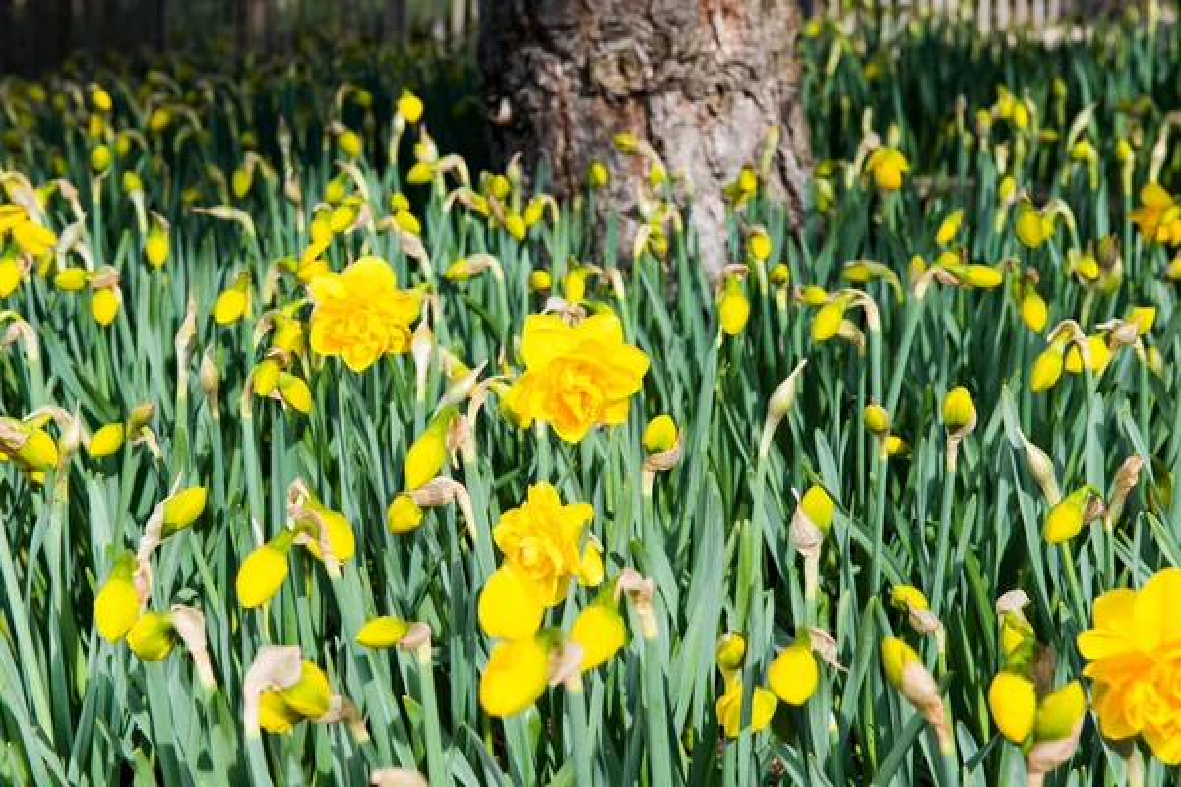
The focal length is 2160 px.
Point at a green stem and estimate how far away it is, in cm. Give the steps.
Location: (943, 534)
Opposite edges: (935, 612), (951, 449)
Apparent size = √((951 − 935)² + (612 − 449)²) = 164 px
Physical size ≈ 9.7 cm
Depth = focal length × physical size ÷ apparent size = 2160 × 9.7 ÷ 164 = 127.8 cm
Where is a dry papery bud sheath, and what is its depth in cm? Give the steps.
Location: (780, 408)
Opposite edges: (758, 453), (804, 359)
Apparent size = √((804 − 758)² + (453 − 359)²) = 105 px
Physical size ≈ 6.2 cm
Depth = focal length × physical size ÷ apparent size = 2160 × 6.2 ÷ 105 = 127.5 cm
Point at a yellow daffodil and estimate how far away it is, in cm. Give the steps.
Location: (577, 374)
Opposite edges: (514, 390), (646, 357)
Apparent size = √((646 − 514)² + (390 − 357)²) = 136 px
Physical size ≈ 7.7 cm
Depth = focal length × physical size ÷ apparent size = 2160 × 7.7 ÷ 136 = 122.3 cm
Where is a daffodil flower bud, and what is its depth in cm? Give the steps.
Location: (916, 685)
Opposite edges: (886, 638), (951, 748)
Apparent size = √((951 − 886)² + (748 − 638)²) = 128 px
Physical size ≈ 5.8 cm
Depth = focal length × physical size ÷ apparent size = 2160 × 5.8 ÷ 128 = 97.9 cm
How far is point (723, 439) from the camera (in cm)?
150.5
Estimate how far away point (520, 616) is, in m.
1.003
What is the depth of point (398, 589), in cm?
128.6
